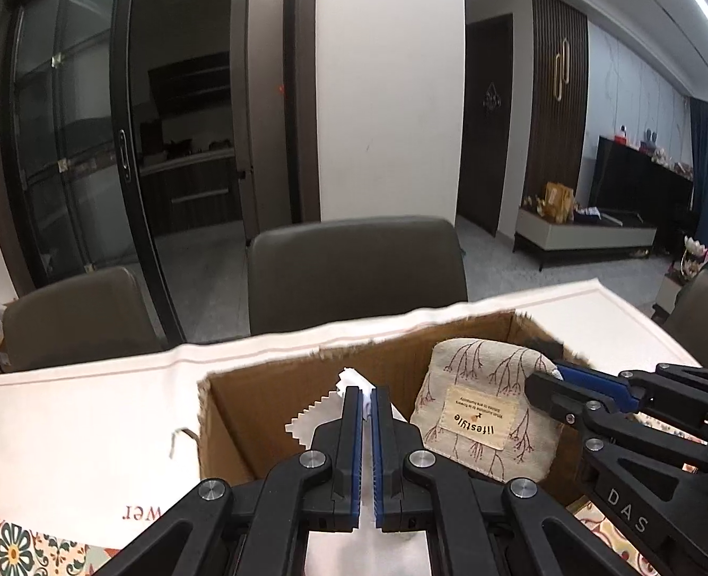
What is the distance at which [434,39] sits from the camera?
3.133 ft

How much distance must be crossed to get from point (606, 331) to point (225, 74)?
338.0 centimetres

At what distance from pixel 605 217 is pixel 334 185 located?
2.560 meters

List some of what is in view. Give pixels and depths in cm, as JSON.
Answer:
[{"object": "beige branch-print fabric pouch", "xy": [481, 414], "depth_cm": 16.5}, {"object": "open brown cardboard box", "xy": [264, 393], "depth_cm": 19.1}]

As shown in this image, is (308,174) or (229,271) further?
(229,271)

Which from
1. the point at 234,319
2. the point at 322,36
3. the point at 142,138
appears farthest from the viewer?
the point at 142,138

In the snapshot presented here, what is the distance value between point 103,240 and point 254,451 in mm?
1456

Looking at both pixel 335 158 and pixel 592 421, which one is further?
pixel 335 158

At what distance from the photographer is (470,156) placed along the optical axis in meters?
2.933

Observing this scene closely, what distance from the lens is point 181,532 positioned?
49mm

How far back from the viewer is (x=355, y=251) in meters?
0.529

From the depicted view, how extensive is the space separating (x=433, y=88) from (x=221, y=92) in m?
2.503

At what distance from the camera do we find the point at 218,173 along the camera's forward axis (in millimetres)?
2775

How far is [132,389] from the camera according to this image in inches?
13.79

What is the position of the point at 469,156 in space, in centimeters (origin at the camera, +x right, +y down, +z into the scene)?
(114.3, -133.7, 295.4)

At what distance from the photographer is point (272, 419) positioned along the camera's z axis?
203mm

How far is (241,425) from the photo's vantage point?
0.650ft

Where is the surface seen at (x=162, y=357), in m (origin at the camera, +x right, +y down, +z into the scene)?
(-0.280, 0.095, 0.408)
